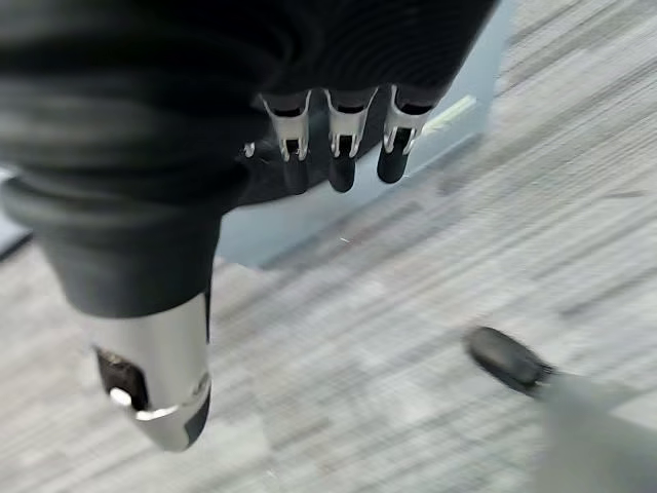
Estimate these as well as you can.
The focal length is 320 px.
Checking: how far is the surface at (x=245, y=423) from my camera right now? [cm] 61.6 cm
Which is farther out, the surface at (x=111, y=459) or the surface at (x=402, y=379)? The surface at (x=111, y=459)
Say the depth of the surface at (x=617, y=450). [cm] 27.2 cm
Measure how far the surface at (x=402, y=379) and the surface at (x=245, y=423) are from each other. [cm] 30.8 cm
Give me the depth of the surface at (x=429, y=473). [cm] 50.0 cm
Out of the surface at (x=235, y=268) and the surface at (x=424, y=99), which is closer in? The surface at (x=424, y=99)
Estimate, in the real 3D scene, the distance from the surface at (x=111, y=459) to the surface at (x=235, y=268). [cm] 51.2 cm
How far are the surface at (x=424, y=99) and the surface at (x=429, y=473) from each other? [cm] 56.9 cm
